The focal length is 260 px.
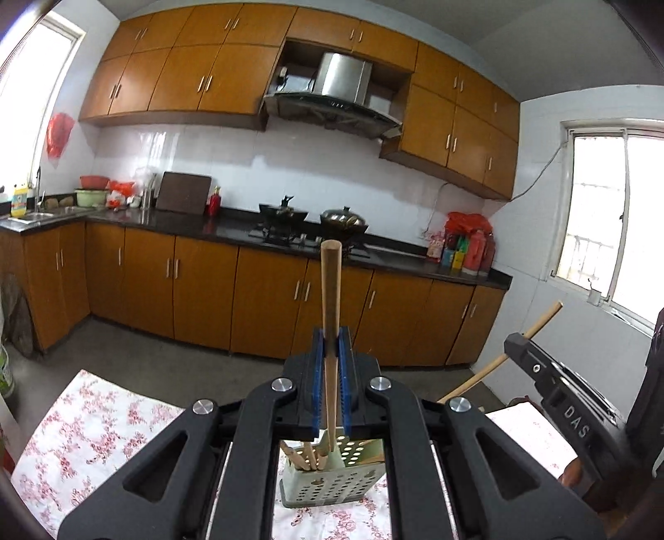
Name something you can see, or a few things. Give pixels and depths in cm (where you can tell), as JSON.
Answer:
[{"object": "wooden chopstick", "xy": [330, 291], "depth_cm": 10.0}, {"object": "window", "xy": [606, 224]}, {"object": "red floral cloth", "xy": [95, 432]}, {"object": "pale green perforated holder", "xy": [332, 484], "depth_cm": 23.8}]

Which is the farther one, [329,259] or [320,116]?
[320,116]

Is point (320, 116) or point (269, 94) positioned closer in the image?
point (269, 94)

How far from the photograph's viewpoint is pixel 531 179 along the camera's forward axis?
4.835 ft

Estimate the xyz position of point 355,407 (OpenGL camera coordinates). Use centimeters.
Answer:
(0.8, -4.3, -7.2)

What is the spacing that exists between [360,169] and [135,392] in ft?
6.753

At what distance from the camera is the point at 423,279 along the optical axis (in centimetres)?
151.8

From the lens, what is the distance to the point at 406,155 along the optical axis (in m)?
1.561

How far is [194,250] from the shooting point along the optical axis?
4.085ft

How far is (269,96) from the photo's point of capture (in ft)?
3.994

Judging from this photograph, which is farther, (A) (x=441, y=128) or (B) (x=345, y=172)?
(B) (x=345, y=172)

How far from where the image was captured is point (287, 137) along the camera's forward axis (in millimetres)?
1677

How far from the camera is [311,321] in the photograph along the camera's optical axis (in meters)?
1.474

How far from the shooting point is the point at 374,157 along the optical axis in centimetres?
181.5

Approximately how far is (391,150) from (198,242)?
135.9 cm

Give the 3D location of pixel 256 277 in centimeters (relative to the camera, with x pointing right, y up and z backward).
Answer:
(-40.3, -4.1, -134.7)

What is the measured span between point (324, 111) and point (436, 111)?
0.790 metres

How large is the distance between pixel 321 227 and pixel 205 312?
0.954 metres
